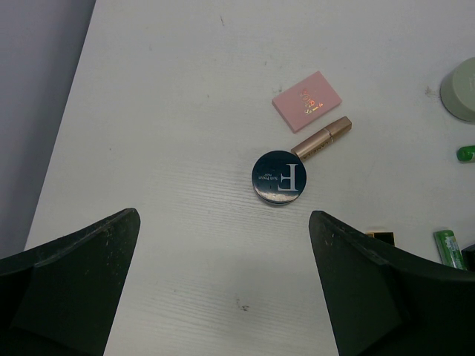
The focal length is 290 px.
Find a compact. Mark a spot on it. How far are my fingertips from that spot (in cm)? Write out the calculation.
Where the fingertips would meet: at (223, 215), depth ~ 14.9 cm
Compact: at (279, 174), depth ~ 33.4 cm
Forward = object depth - fingertip depth = 33.4 - 14.9 = 18.5 cm
Right of the fingertips ~ 5.7 cm
Down from the fingertips ~ -2.6 cm
Distance = sqrt(forward**2 + right**2 + down**2) = sqrt(18.5**2 + 5.7**2 + (-2.6)**2) = 19.5 cm
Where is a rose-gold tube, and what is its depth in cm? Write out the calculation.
Pixel: (334, 131)
Edge pixels: (297, 155), (350, 120)
Span in the image = sqrt((350 - 297)**2 + (155 - 120)**2) = 64 px
Physical span ~ 7.7 cm
Distance from the camera = focal length * physical span / span in the image = 290 * 7.7 / 64 = 34.9 cm
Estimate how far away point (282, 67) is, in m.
0.386
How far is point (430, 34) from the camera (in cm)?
38.2
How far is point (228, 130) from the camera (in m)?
0.374
